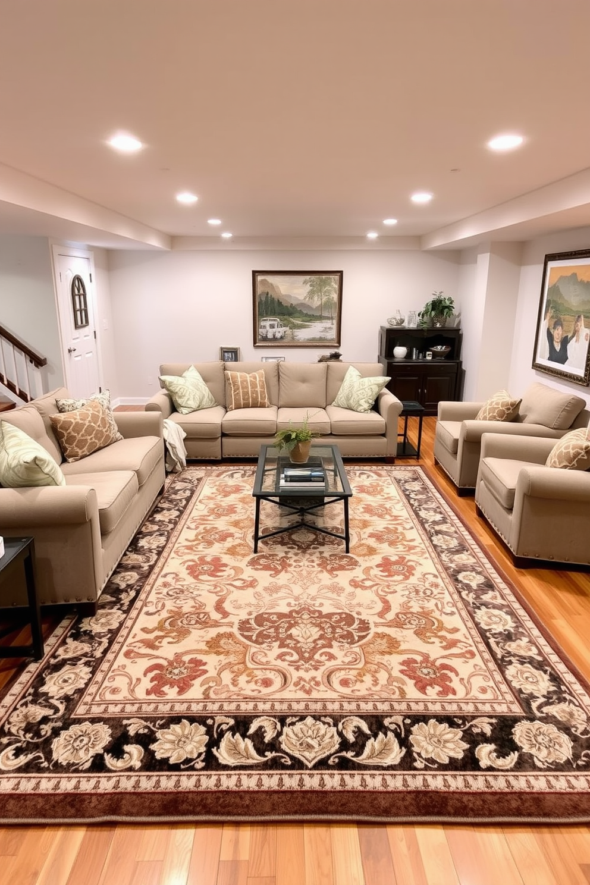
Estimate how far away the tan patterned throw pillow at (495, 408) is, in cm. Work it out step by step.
Edge pixels: (479, 409), (519, 409)
True span ≈ 34.5 cm
Span in pixels = 519 - 479 = 40 px
Focal length ≈ 540 px
Distance from the camera = focal length · true span / span in pixels = 540 · 34.5 / 40 = 465.8 cm
